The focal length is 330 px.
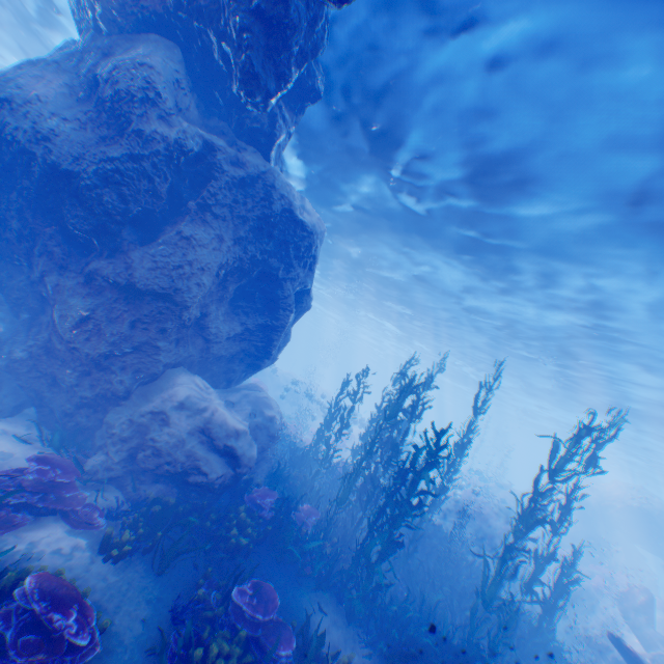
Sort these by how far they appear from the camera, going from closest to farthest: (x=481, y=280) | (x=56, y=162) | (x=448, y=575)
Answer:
1. (x=56, y=162)
2. (x=448, y=575)
3. (x=481, y=280)

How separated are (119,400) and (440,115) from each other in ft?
37.7

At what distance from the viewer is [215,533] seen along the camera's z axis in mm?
8484

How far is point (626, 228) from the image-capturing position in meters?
9.16

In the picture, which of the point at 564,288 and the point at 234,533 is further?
the point at 564,288

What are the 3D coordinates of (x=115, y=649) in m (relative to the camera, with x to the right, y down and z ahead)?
(-3.36, 4.94, 5.16)

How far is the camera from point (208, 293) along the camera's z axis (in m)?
9.54

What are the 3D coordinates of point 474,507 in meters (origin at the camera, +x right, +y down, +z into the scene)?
(11.56, 14.25, 26.91)

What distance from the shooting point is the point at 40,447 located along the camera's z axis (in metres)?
8.55

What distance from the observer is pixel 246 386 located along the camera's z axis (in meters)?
13.1

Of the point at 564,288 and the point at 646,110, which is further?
the point at 564,288

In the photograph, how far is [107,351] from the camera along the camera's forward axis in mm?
8398

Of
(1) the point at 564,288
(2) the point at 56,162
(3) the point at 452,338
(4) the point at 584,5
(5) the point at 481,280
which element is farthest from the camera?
(3) the point at 452,338

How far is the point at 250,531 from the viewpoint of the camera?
8.55 metres

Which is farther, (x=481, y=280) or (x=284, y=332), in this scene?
(x=481, y=280)

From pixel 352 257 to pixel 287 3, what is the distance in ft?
54.5

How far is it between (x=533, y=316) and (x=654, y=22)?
1343cm

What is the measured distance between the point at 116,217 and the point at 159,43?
172 inches

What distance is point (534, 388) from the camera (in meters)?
29.9

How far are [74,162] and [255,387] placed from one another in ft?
28.7

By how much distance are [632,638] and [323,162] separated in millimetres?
29568

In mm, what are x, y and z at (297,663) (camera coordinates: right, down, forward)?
(-699, 6669, 6680)

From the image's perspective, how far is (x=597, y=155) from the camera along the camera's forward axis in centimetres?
771
